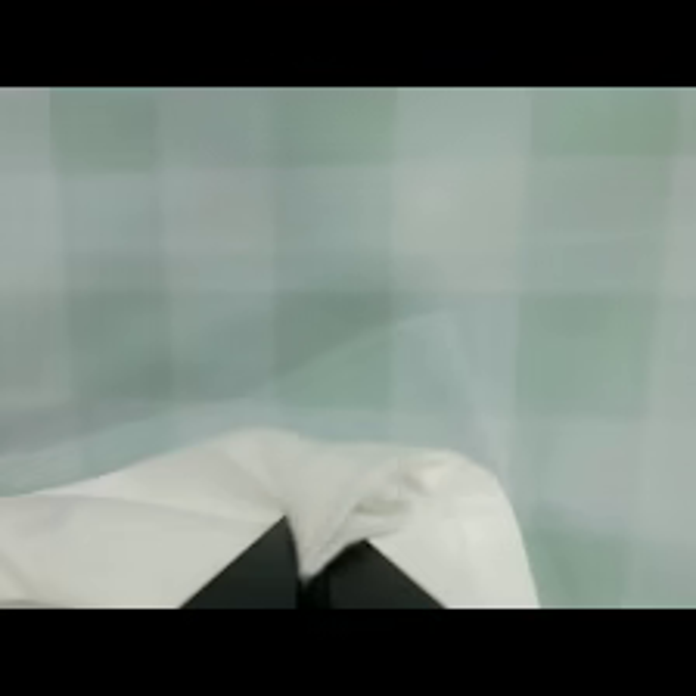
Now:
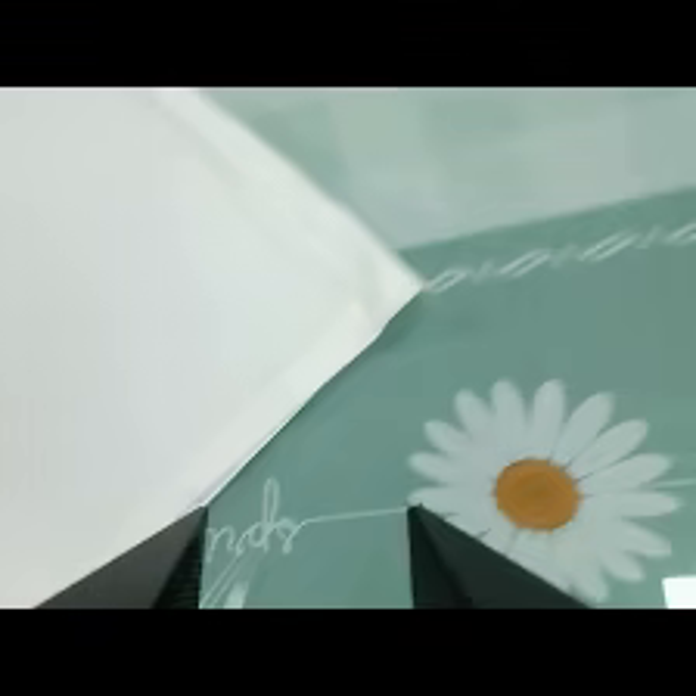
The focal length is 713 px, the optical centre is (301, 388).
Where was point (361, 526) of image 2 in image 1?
out of view
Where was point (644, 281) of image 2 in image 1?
out of view
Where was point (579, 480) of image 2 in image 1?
out of view
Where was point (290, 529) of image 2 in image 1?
out of view
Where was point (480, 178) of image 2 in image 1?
out of view
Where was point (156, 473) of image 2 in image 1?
out of view
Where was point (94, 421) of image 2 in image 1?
out of view
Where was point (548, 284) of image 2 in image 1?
out of view
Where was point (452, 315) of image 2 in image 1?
out of view
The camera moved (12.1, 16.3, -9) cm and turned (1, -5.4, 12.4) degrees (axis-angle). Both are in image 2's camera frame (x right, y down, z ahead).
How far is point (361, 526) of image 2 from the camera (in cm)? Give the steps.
Match in image 1: out of view, so can't triangulate
Depth ≈ 36.9 cm
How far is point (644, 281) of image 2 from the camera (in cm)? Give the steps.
Match in image 1: out of view, so can't triangulate
Depth ≈ 30.8 cm
